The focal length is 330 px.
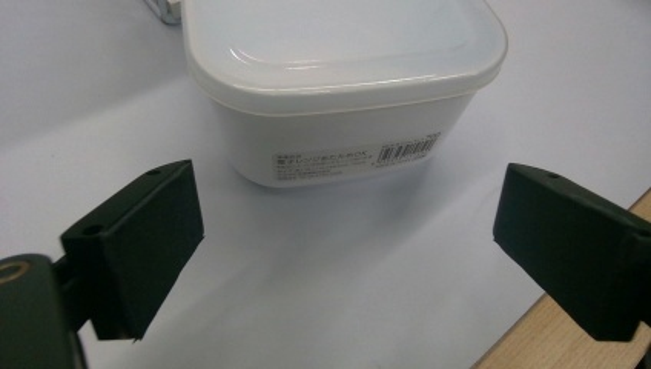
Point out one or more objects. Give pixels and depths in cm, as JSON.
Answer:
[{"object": "lidded white container", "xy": [346, 85], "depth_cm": 10.1}]

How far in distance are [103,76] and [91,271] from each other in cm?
16.0

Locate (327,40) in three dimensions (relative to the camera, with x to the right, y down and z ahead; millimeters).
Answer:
(1, -48, 111)

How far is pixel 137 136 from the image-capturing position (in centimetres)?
16.1

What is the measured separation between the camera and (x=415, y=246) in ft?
0.472

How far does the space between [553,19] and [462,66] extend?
0.205m

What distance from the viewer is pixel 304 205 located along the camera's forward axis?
150mm

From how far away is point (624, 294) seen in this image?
0.063 m

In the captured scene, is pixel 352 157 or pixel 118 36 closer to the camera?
pixel 352 157

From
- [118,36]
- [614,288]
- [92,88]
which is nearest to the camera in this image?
[614,288]

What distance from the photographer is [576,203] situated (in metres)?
0.071

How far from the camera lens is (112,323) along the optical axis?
2.53 inches

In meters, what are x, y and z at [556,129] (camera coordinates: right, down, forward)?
(0.132, -0.031, 0.189)

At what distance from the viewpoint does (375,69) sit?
4.17 inches

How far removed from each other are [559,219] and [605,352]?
10.6 cm

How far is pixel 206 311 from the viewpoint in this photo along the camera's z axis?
0.124 meters

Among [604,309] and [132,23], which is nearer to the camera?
[604,309]

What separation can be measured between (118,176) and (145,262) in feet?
0.328
